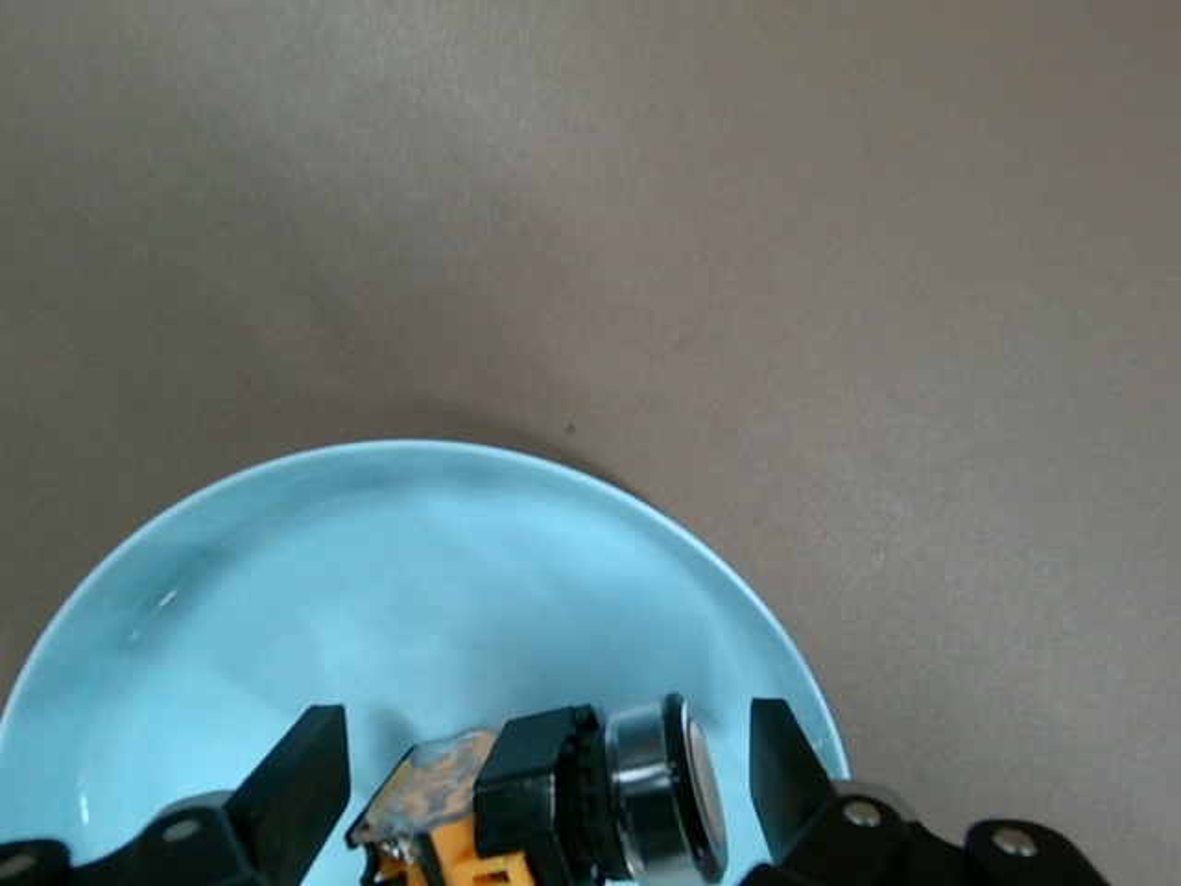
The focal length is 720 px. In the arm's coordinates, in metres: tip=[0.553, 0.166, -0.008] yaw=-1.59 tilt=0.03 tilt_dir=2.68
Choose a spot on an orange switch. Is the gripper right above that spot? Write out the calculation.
Orange switch: pixel (537, 800)
Spot straight below the gripper: (551, 721)
Gap right in the picture ≈ 0.000 m
Gap up in the picture ≈ 0.001 m
Picture right, in the arm's axes = (cos(yaw), sin(yaw)) = (cos(-1.59), sin(-1.59)) = (-0.019, -1.000)
Picture up, in the arm's axes = (-sin(yaw), cos(yaw)) = (1.000, -0.019)
Move = gap right × picture right + gap up × picture up = 0.000 × (-0.019, -1.000) + 0.001 × (1.000, -0.019) = (0.001, 0.000) m
New position = tip + move = (0.553, 0.166) + (0.001, 0.000) = (0.554, 0.166) m
Length of the move = √(0.001² + 0.000²) = 0.001 m
Lined up (within 0.02 m)? 0.001 < 0.02, so yes
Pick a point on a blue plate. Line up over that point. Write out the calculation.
Blue plate: pixel (408, 574)
Spot straight below the gripper: (551, 721)
Gap right in the picture ≈ -0.033 m
Gap up in the picture ≈ 0.035 m
Picture right, in the arm's axes = (cos(yaw), sin(yaw)) = (cos(-1.59), sin(-1.59)) = (-0.019, -1.000)
Picture up, in the arm's axes = (-sin(yaw), cos(yaw)) = (1.000, -0.019)
Move = gap right × picture right + gap up × picture up = -0.033 × (-0.019, -1.000) + 0.035 × (1.000, -0.019) = (0.036, 0.032) m
New position = tip + move = (0.553, 0.166) + (0.036, 0.032) = (0.589, 0.198) m
Length of the move = √(0.036² + 0.032²) = 0.048 m
Lined up before moving (within 0.02 m)? 0.048 ≥ 0.02, so no
